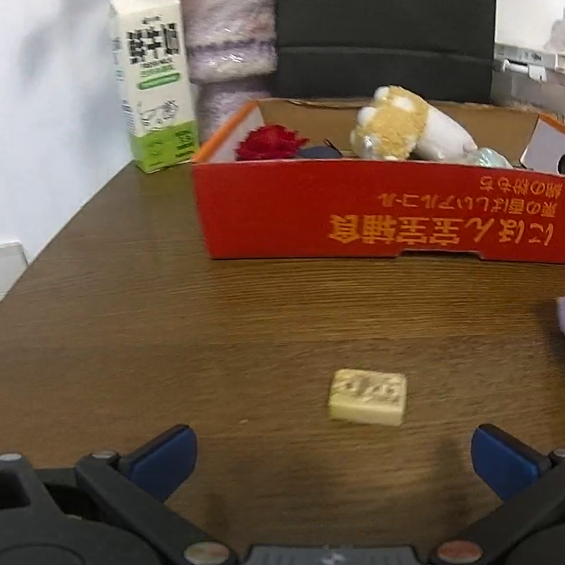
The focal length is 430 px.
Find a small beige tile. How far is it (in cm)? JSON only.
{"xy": [367, 404], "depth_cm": 17.8}
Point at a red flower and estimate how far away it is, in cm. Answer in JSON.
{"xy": [268, 142], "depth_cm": 32.0}
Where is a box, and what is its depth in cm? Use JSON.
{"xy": [419, 216], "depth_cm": 26.4}
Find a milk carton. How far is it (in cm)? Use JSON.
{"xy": [153, 70], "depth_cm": 38.6}
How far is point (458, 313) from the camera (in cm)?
24.3
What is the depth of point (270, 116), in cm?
42.8
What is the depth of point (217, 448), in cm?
17.5
